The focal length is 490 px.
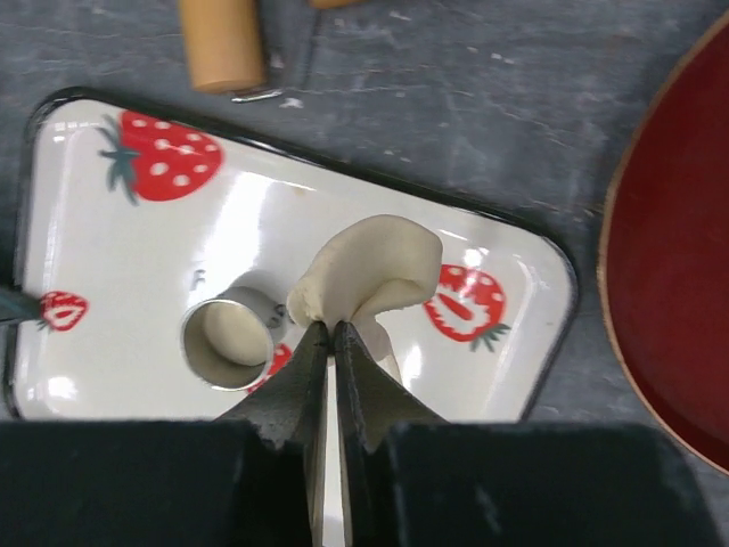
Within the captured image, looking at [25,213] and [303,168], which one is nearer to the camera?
[303,168]

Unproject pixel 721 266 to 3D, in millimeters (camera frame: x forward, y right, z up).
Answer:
(281, 197, 4)

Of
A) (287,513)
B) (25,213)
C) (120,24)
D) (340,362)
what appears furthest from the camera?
(25,213)

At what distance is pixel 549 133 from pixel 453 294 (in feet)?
0.347

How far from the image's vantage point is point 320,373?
0.334 ft

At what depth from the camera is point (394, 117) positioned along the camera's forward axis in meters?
0.288

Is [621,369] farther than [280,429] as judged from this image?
Yes

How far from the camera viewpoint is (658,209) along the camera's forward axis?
27.8 cm

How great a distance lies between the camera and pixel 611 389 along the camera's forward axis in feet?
1.015

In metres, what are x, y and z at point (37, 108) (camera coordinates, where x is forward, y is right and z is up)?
(0.301, -0.209, 0.105)

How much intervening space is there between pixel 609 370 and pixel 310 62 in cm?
25.8

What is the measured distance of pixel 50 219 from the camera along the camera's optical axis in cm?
32.3

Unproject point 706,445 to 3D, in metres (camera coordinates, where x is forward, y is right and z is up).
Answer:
(0.295, 0.199, -0.100)

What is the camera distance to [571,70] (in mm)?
271

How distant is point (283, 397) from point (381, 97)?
0.235m

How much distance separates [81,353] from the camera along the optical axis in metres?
0.350

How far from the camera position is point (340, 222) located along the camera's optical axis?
0.993 ft

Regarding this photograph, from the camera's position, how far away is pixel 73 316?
342 mm

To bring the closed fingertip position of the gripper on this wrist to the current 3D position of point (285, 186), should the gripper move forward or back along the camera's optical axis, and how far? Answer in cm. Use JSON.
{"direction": "forward", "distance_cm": 15.2}

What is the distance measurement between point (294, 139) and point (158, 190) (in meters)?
0.096

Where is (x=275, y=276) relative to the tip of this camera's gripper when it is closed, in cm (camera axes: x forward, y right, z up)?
(16.7, -4.9, 1.6)

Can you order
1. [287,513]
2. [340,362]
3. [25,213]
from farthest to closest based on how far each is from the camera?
[25,213], [340,362], [287,513]

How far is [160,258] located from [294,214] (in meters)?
0.099

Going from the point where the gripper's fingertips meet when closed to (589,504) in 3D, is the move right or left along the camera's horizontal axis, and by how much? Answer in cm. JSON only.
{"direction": "right", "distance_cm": 2.4}

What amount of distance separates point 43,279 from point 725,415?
0.450 metres

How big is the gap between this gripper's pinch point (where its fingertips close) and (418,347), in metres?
0.174

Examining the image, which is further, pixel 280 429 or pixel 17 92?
pixel 17 92
